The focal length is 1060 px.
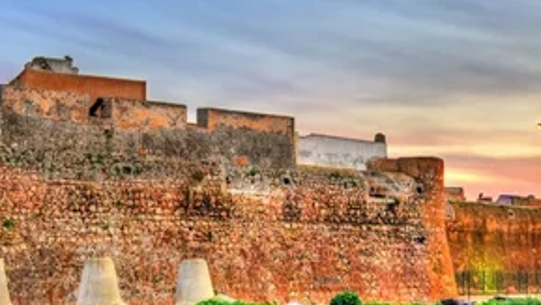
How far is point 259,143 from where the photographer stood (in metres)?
30.6

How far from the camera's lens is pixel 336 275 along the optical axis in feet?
104

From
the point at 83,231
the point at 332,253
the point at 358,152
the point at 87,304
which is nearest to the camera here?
the point at 87,304

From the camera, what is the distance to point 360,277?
32.3 meters

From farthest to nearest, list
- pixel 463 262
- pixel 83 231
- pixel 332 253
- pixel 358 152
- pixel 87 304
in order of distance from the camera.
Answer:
pixel 358 152
pixel 463 262
pixel 332 253
pixel 83 231
pixel 87 304

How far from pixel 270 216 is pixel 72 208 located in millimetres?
6477

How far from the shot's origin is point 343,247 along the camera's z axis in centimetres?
3208

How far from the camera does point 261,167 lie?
30393 mm

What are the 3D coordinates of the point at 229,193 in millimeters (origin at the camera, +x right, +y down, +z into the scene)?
(-1150, 1143, 29444)

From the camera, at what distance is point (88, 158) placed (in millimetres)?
26792

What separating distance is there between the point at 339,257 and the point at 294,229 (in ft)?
6.09

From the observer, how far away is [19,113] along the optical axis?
84.7 feet

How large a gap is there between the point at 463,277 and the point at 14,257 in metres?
17.9

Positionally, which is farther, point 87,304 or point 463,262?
point 463,262

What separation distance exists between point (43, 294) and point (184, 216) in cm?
470

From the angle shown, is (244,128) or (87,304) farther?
(244,128)

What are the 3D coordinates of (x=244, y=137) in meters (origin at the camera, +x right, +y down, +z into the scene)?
(-0.75, -0.43, 30.24)

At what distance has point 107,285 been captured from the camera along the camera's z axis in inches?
857

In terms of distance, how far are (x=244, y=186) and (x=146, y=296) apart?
4538 mm

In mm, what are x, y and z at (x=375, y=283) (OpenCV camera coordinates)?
(3196, 3997, 32638)

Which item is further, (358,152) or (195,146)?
(358,152)

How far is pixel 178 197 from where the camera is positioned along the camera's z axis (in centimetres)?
2832

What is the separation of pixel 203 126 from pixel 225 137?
0.76 m
